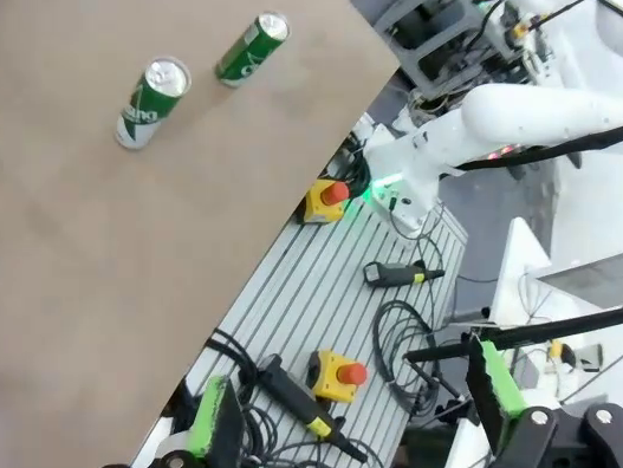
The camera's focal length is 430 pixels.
Please report how much more distance separates the camera from the surface at x=498, y=25 than from the surface at x=284, y=245. Report lengths in meters. Answer in JSON.
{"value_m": 1.406}
What's farther from the viewpoint: the surface at x=57, y=31 or the surface at x=547, y=144? Answer in JSON.
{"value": "surface at x=547, y=144"}
Work out how far the surface at x=115, y=439 is from the camera's viewpoint. Report lengths in meters. Answer in JSON.
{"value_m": 0.398}
